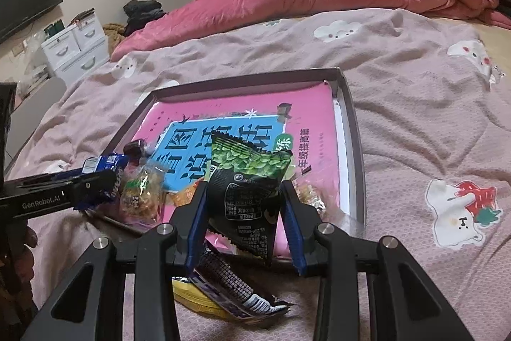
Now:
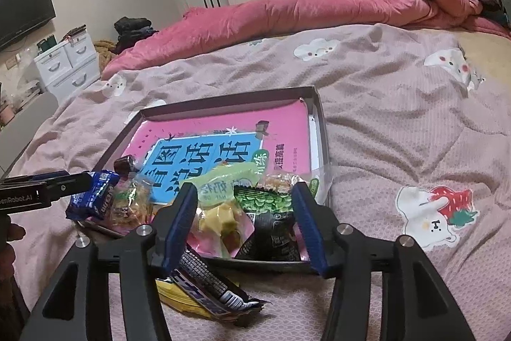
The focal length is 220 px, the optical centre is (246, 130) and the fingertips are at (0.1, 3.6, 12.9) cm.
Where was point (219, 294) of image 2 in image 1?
[244, 297]
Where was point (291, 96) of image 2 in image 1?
[315, 78]
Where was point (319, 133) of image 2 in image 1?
[346, 118]
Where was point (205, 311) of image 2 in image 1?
[225, 313]
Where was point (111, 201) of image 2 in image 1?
[120, 188]
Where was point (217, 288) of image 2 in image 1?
[242, 292]
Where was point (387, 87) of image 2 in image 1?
[413, 74]
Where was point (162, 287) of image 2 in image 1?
[178, 287]
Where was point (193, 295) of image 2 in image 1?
[214, 297]
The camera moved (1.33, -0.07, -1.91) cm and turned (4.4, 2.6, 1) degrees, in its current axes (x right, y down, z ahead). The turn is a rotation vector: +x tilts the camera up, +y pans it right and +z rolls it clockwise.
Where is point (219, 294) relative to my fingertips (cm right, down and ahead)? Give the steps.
In image 1: (244, 297)
Lens distortion: large, but it has little effect on this depth
With the camera's turn undone = (244, 297) rotated by (-4.4, -2.6, -1) degrees = (237, 326)
Shift in y = 326 - 294 = 32 px
Pixels from centre = 326 - 130 = 196 px
Depth = (focal length * move down - pixels from centre * move ahead) / shift = (220 * (-0.07) - 196 * (-1.91)) / 32 = (-15.4 - (-374.36)) / 32 = 358.96 / 32 = 11.2 cm
Right of the camera ≈ -1.7 cm
Down from the camera ≈ 10.5 cm
From the fingertips = (right, down, depth) - fingertips = (-1.7, 10.5, 11.2) - (0.1, 3.6, 12.9) = (-1.8, 6.9, -1.7) cm
Between the fingers? no
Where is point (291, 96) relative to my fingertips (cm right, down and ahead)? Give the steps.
In image 1: (315, 78)
Lens distortion: too large to triangulate
Estimated depth ≈ 29.7 cm
Right of the camera ≈ 6.3 cm
Down from the camera ≈ -4.6 cm
From the fingertips = (right, down, depth) - fingertips = (6.3, -4.6, 29.7) - (0.1, 3.6, 12.9) = (6.2, -8.2, 16.8) cm
Between the fingers? no
